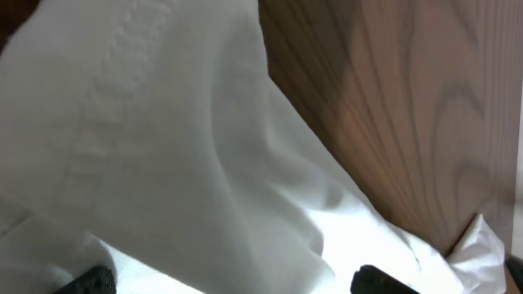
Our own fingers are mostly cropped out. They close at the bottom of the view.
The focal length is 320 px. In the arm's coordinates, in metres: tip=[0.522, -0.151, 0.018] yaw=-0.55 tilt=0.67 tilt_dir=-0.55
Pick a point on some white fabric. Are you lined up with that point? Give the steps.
White fabric: at (149, 160)
Going straight down, the gripper lands at: (199, 252)
Gap right in the image ≈ -0.013 m
Gap up in the image ≈ 0.036 m
Image right, in the arm's axes = (cos(yaw), sin(yaw)) = (cos(-0.55), sin(-0.55)) = (0.853, -0.523)
Image up, in the arm's axes = (-sin(yaw), cos(yaw)) = (0.523, 0.853)
Move = gap right × image right + gap up × image up = -0.013 × (0.853, -0.523) + 0.036 × (0.523, 0.853) = (0.008, 0.038) m
Target = tip + move = (0.522, -0.151) + (0.008, 0.038) = (0.530, -0.113) m
Length of the move = √(0.008² + 0.038²) = 0.039 m
Lined up (within 0.02 m)? 0.039 ≥ 0.02, so no
